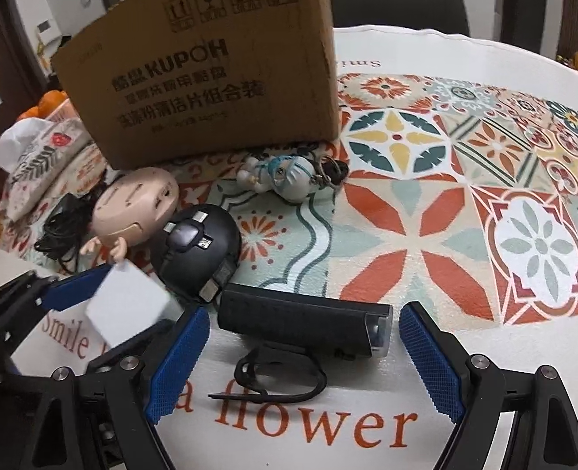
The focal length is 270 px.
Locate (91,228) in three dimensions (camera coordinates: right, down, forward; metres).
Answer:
(-0.179, -0.006, 0.200)

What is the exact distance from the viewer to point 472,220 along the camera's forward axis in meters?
0.136

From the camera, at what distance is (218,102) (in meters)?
0.171

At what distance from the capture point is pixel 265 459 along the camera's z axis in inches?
3.52

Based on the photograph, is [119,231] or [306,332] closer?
[306,332]

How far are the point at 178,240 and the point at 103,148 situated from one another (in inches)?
6.81

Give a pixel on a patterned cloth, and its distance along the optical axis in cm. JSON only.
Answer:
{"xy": [520, 202], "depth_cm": 13.5}

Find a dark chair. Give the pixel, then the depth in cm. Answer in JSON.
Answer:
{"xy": [401, 7], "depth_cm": 47.2}

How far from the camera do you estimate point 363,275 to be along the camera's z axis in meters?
0.133

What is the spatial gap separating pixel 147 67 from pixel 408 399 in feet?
0.807

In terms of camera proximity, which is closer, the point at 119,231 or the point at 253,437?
the point at 253,437

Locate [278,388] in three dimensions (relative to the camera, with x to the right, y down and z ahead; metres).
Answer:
(-0.005, 0.069, 0.109)

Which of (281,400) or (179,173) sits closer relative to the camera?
(281,400)

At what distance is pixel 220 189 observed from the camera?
0.190m

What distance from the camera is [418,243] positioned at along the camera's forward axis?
0.448 feet

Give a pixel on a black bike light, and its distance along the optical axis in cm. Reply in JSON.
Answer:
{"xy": [304, 321], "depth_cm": 10.3}

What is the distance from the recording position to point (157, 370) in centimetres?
7.0

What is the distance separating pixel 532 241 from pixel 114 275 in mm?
253

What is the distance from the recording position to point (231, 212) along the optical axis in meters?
0.176

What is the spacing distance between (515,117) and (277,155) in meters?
0.248
